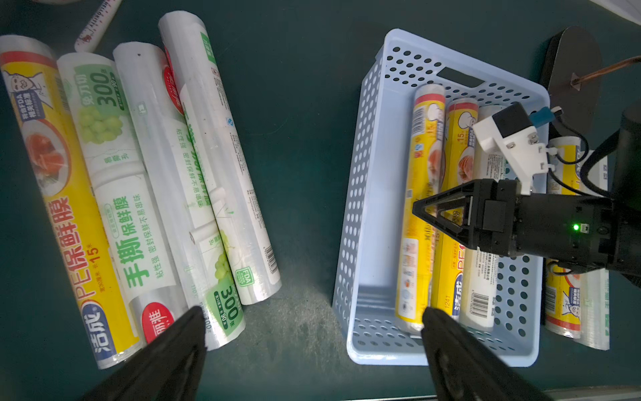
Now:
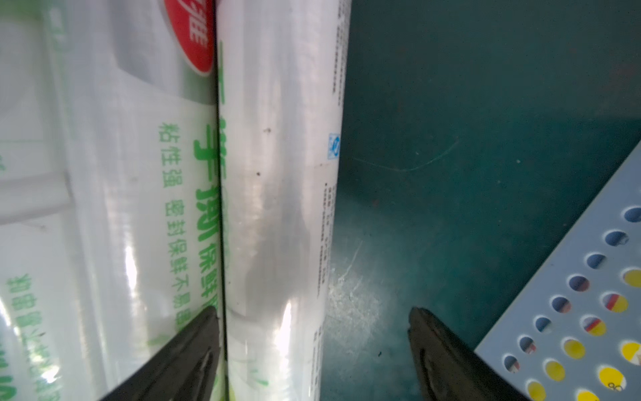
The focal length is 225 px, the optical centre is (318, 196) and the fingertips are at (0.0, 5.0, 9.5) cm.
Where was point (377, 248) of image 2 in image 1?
[275, 170]
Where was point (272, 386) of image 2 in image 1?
[235, 212]
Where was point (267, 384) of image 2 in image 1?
[233, 212]
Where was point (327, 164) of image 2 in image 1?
[228, 126]
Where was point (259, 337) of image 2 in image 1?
[223, 193]
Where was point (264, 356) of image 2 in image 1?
[228, 201]
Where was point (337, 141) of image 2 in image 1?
[231, 120]
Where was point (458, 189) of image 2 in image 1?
[299, 133]
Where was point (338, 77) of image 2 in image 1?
[222, 99]
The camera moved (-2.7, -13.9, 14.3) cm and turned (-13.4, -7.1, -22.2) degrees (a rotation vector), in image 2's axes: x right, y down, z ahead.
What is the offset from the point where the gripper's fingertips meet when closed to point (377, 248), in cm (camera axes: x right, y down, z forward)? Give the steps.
Same point in image 1: (275, 170)
Lens distortion: small
Without the rotation = (275, 170) rotated by (13.4, 7.1, 22.2) degrees = (325, 106)
Disparity in y = 106 - 248 = -142 px
Pixels from centre = 106 - 196 = -90 px
Depth = (focal length · move down - pixels from centre · move ahead) / disparity = (225 · (-13.9) - (-90) · 14.3) / (-142) = (-3127.5 - (-1287)) / (-142) = -1840.5 / (-142) = 13.0 cm
Right of the camera ≈ 3.5 cm
Down from the camera ≈ 2.8 cm
From the fingertips = (right, down, depth) - fingertips = (3.5, 2.8, 13.0) - (0.0, 5.0, 9.5) = (3.5, -2.2, 3.5) cm
Would the fingertips close on that exact spot? no
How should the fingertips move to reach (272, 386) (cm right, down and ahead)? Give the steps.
Same point in image 1: (235, 212)
Lens distortion: small
Without the rotation = (235, 212) rotated by (13.4, 7.1, 22.2) degrees = (273, 133)
Disparity in y = 133 - 386 = -253 px
Pixels from centre = 133 - 196 = -63 px
Depth = (focal length · move down - pixels from centre · move ahead) / disparity = (225 · (-13.9) - (-63) · 14.3) / (-253) = (-3127.5 - (-900.9)) / (-253) = -2226.6 / (-253) = 8.8 cm
Right of the camera ≈ -1.8 cm
Down from the camera ≈ 7.0 cm
From the fingertips = (right, down, depth) - fingertips = (-1.8, 7.0, 8.8) - (0.0, 5.0, 9.5) = (-1.8, 2.0, -0.7) cm
Would the fingertips close on that exact spot? maybe
